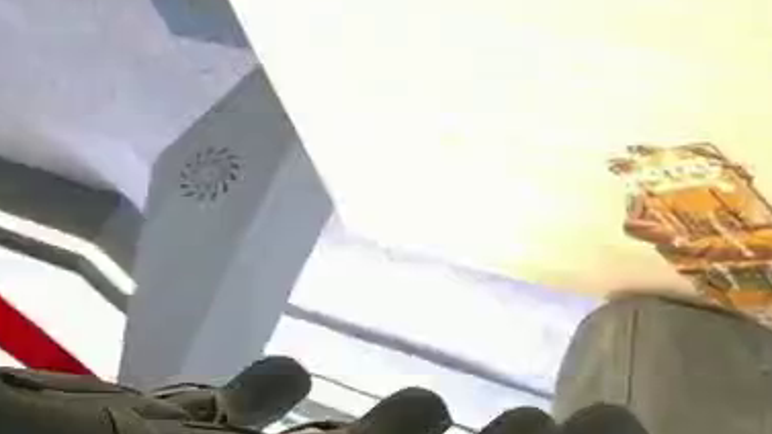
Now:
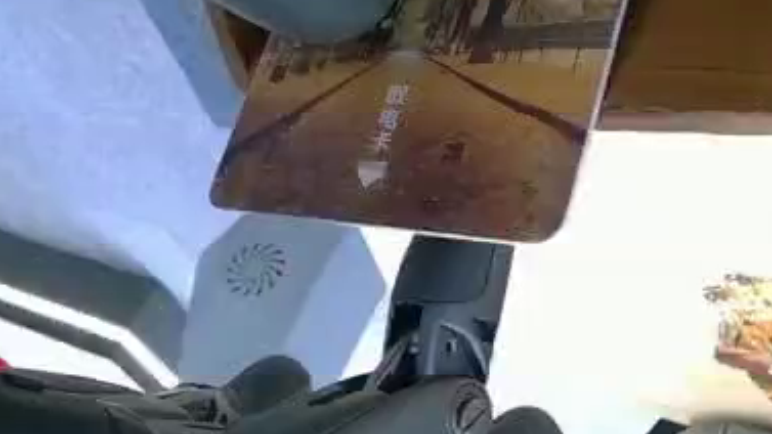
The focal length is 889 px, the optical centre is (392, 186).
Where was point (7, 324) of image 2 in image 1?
out of view
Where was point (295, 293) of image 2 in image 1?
[249, 200]
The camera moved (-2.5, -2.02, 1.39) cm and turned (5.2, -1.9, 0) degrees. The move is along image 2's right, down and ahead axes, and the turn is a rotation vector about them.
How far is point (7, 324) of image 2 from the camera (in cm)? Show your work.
Same point in image 1: out of view, so can't triangulate
Estimated depth ≈ 294.3 cm
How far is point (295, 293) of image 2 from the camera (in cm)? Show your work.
Same point in image 1: (249, 200)
Lens distortion: small
Corrected for the turn = (249, 200) rotated by (-5.2, 1.9, 0) degrees = (278, 281)
Parallax in x = 278 − 295 = -17 px
Pixels from centre = 278 − 392 = -114 px
Depth = (focal length × move right − pixels from centre × move ahead) ÷ parallax = (889 × (-2.5) − (-114) × 1.39) ÷ (-17) = (-2222.5 − (-158.46)) ÷ (-17) = -2064.04 ÷ (-17) = 121.4 cm
